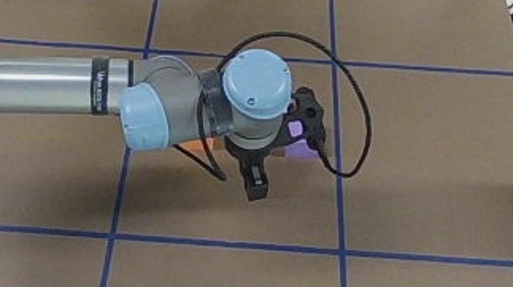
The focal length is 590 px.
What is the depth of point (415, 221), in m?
1.036
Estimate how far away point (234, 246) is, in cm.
100.8
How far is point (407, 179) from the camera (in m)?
1.082
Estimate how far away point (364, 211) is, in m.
1.045
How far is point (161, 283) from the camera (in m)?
0.972
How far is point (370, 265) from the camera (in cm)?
98.9
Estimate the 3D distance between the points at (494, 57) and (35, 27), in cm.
98.8
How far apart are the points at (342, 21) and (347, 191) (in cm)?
40.6
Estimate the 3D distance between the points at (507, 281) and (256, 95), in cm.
64.5
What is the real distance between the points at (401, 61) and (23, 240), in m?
0.816
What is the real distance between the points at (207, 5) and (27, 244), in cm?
62.3
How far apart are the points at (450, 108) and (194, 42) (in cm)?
54.2
